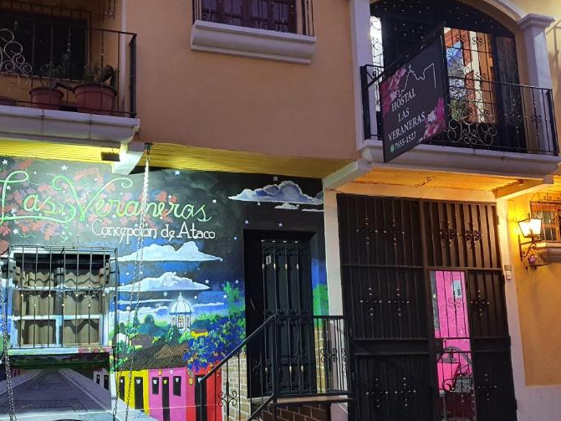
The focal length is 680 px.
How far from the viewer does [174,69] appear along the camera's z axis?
8709mm

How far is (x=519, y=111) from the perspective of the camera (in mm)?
11251

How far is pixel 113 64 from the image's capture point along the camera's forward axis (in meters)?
9.15

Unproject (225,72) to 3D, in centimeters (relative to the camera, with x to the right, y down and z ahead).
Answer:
(-73, -182, 899)

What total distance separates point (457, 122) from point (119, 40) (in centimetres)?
508

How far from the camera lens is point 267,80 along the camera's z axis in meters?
9.21

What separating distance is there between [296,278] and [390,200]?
6.58 ft

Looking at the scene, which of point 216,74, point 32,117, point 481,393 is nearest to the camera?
point 32,117

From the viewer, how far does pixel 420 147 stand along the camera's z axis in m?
9.61

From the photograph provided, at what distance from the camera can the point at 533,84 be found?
1131cm

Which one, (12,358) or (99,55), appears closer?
(12,358)

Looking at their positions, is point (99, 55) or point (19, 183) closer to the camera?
point (19, 183)

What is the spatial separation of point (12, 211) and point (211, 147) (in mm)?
2554

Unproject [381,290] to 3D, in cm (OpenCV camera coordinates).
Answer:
(152, 121, 1033)

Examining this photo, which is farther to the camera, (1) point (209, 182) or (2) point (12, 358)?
(1) point (209, 182)

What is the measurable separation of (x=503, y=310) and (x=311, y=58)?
5.15 metres

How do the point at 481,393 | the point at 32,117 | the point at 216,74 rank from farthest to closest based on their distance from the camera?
the point at 481,393, the point at 216,74, the point at 32,117

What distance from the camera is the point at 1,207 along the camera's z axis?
26.7ft

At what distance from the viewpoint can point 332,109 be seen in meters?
9.51

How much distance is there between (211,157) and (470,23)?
5.25 metres

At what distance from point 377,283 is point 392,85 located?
3108 millimetres

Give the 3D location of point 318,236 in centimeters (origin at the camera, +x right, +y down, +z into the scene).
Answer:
(56, 38, 995)

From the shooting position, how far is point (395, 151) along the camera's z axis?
28.4 ft
